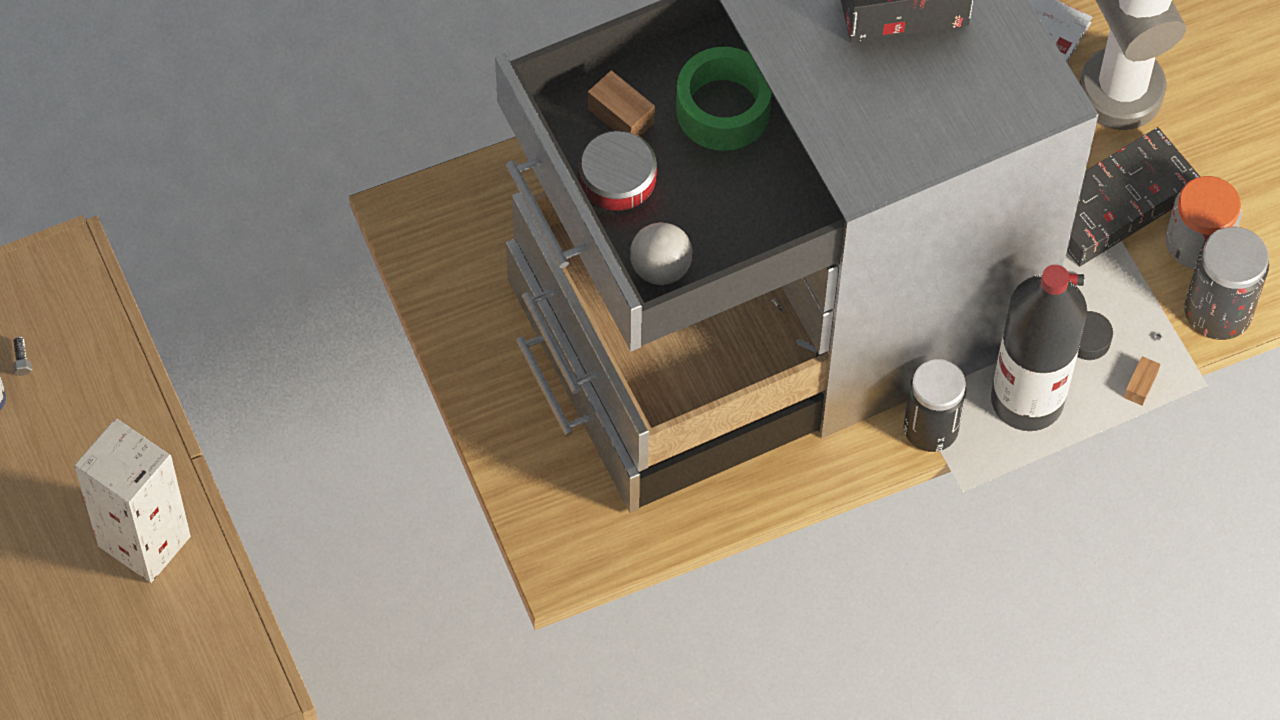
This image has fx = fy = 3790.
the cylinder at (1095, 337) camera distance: 4.5 m
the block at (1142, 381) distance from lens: 4.5 m
